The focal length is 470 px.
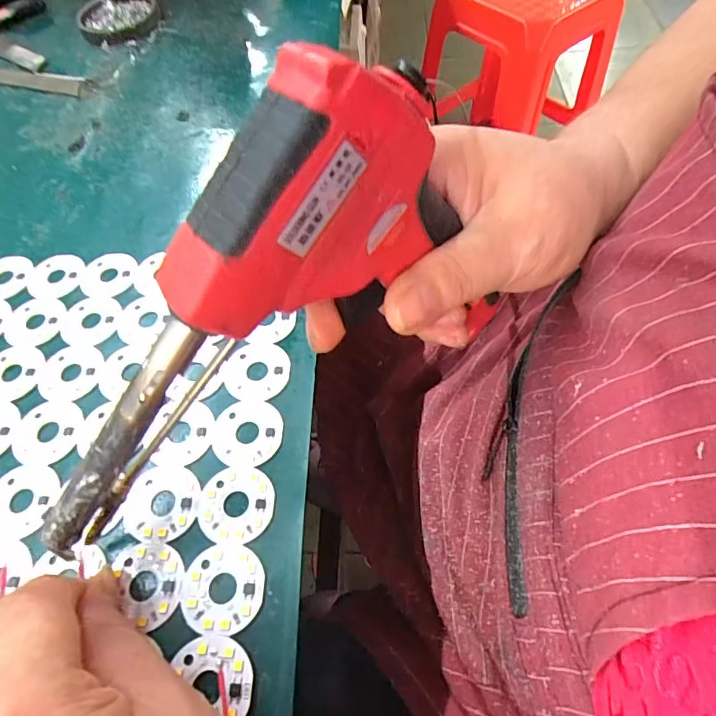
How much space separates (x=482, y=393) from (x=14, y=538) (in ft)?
0.781

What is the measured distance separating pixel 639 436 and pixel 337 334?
4.18 inches

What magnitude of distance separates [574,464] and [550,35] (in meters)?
0.996

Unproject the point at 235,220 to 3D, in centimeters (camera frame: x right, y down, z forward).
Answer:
(-3.2, -3.6, 12.3)

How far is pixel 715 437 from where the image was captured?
12.2 cm

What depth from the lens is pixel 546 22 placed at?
0.871m

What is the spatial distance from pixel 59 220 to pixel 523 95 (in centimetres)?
92.3

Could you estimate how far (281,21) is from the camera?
395mm

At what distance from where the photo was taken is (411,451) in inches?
12.23

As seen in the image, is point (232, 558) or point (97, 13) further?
point (97, 13)

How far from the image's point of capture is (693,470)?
124mm

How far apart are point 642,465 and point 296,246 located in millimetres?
119

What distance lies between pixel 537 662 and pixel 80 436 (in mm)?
215

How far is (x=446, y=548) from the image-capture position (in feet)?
0.838

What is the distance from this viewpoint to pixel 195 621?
17.1 cm

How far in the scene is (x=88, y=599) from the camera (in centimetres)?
15.7

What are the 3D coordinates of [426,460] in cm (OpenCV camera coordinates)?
(4.0, 6.0, 27.6)

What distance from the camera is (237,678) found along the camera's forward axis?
0.528ft

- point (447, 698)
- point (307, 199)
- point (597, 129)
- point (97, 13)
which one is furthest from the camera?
point (97, 13)

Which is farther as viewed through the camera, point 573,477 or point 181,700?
point 573,477

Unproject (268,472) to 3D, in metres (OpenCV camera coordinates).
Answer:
(-0.038, 0.048, 0.198)

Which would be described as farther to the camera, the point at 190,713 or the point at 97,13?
the point at 97,13

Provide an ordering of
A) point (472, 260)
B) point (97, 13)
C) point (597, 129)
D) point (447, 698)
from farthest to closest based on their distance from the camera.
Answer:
point (97, 13) > point (447, 698) > point (597, 129) > point (472, 260)
